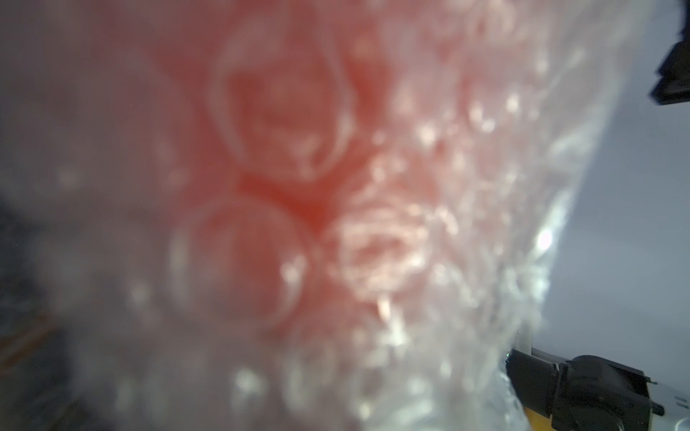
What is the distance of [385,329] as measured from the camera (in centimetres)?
12.1

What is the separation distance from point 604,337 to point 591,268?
137 mm

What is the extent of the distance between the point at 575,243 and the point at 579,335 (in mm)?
193

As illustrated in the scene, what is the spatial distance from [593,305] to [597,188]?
231 millimetres

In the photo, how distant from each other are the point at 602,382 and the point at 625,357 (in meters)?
0.358

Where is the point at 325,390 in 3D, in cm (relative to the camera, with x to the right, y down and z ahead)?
(-0.8, 6.7, 9.7)

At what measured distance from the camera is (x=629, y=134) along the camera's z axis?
1.329 ft

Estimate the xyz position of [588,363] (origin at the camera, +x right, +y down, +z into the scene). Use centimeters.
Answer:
(28.2, 16.5, 28.1)

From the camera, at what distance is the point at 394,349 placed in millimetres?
132

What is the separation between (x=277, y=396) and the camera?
0.292 feet

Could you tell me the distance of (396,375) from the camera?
0.235 ft

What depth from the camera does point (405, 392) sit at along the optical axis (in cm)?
6.5

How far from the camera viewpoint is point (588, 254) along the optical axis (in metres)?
0.478

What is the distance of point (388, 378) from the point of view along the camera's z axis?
11.2 centimetres

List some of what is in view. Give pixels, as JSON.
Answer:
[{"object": "blurred bubble wrap", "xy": [429, 261]}]
